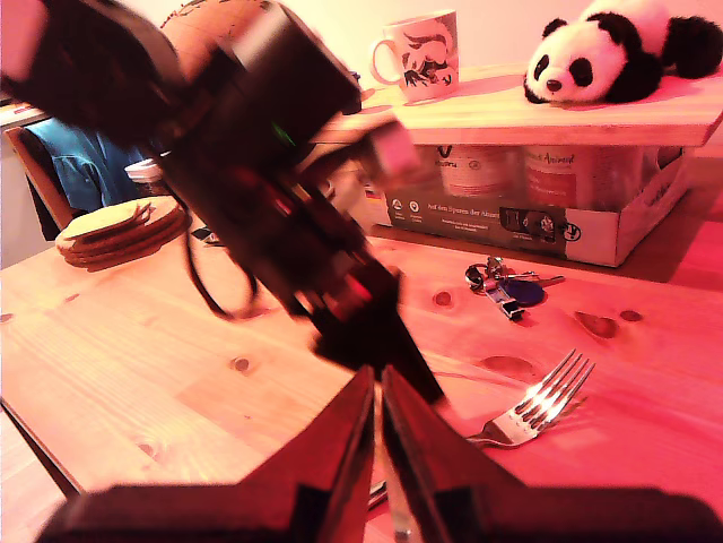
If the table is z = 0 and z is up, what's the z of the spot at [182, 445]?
Its height is 0.0 inches.
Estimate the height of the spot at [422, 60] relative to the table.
It's 7.3 inches up.
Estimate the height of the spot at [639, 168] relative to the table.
It's 3.1 inches up.
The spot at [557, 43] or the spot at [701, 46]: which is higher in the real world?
The spot at [557, 43] is higher.
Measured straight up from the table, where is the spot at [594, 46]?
Its height is 7.4 inches.
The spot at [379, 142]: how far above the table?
It's 7.4 inches up.
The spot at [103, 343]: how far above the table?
It's 0.0 inches up.
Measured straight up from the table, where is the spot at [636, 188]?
It's 2.5 inches up.
